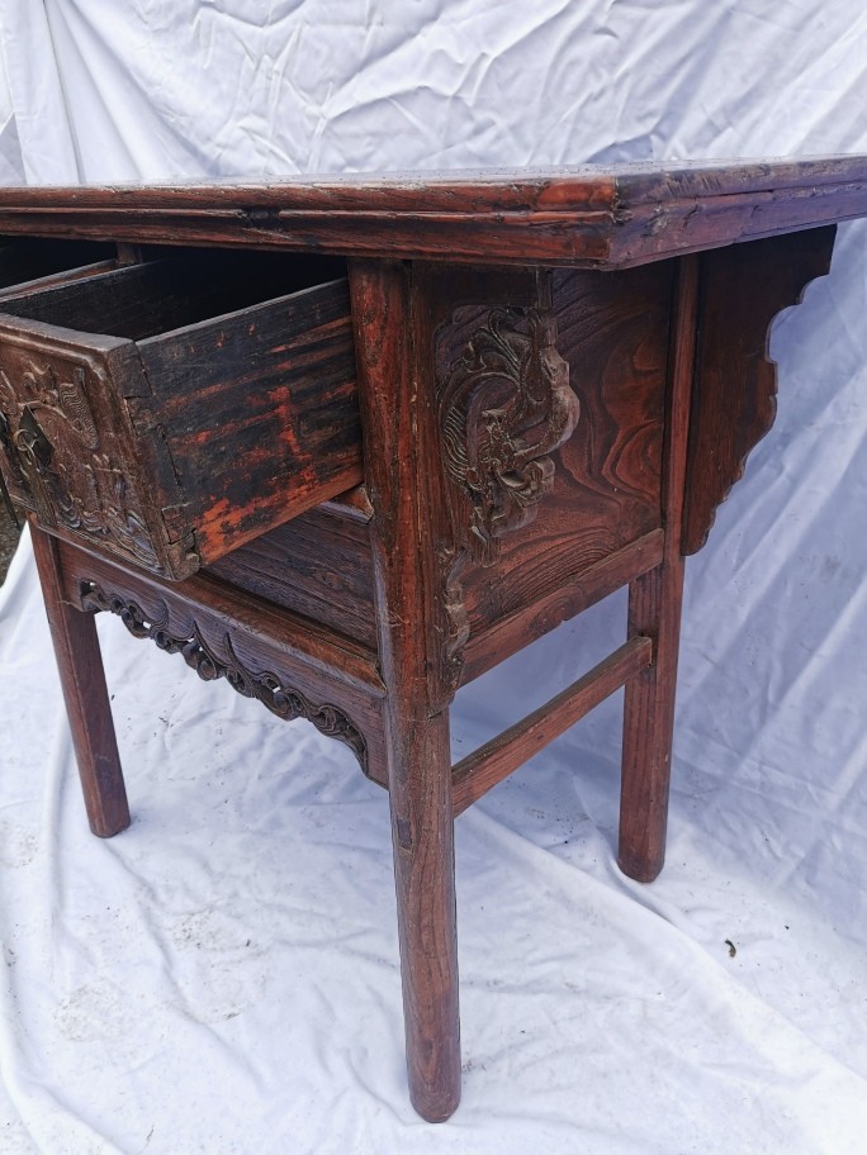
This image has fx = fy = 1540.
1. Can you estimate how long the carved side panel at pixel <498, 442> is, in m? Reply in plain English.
Lengthwise, the carved side panel at pixel <498, 442> comes in at around 0.35 m.
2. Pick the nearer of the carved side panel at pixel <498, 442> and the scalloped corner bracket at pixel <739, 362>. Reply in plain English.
In the comparison between the carved side panel at pixel <498, 442> and the scalloped corner bracket at pixel <739, 362>, the closer to the camera is the carved side panel.
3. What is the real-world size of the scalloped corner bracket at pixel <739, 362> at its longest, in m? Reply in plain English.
The physical length of the scalloped corner bracket at pixel <739, 362> comes to roughly 0.39 m.
